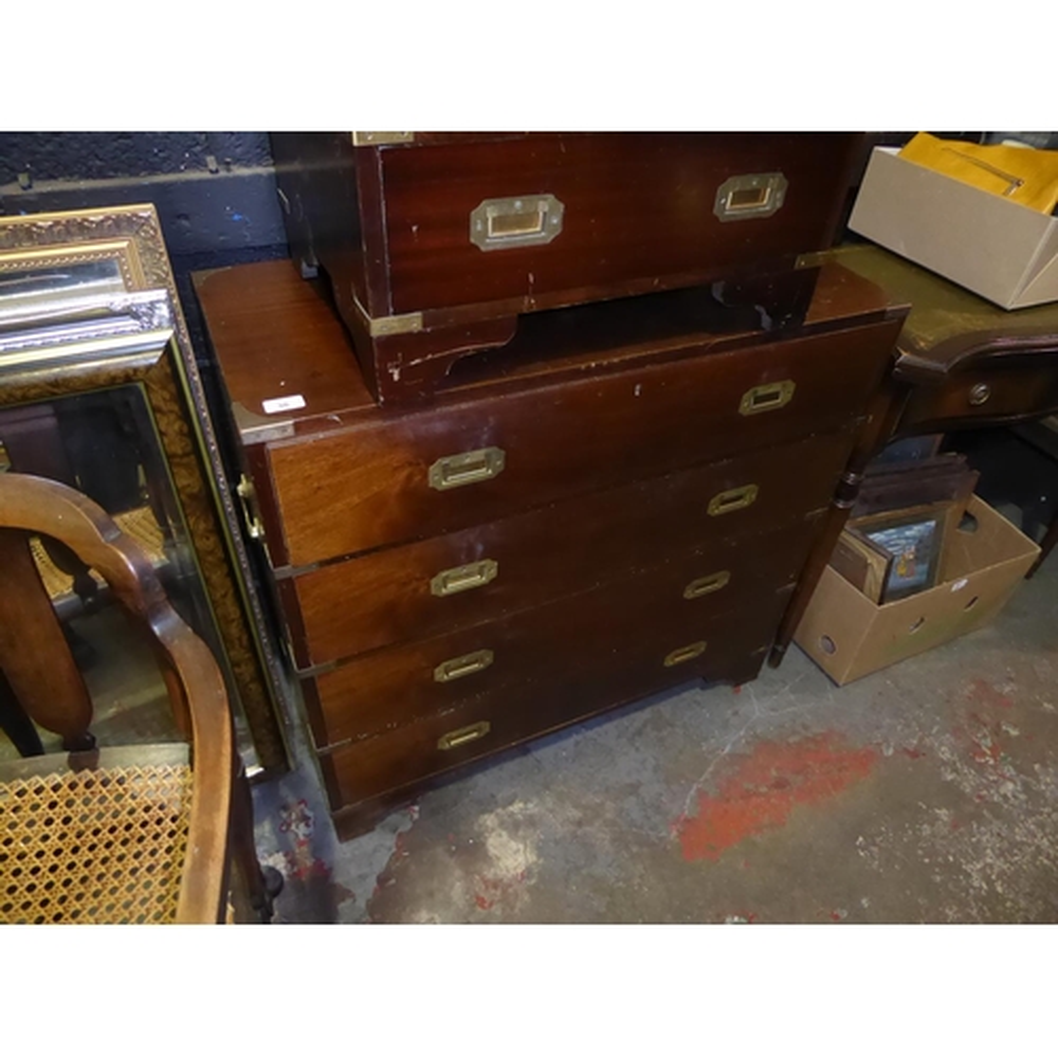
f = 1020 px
In actual size, the bigger of the wooden drawer at pixel (557, 443) and the cardboard box at pixel (919, 614) is the wooden drawer.
Of the upper campaign chest section and the campaign chest of drawers at pixel (532, 511), the one you would call bigger is the campaign chest of drawers.
In this photo, of the wooden drawer at pixel (557, 443) and the cardboard box at pixel (919, 614), the one closer to the camera is the wooden drawer.
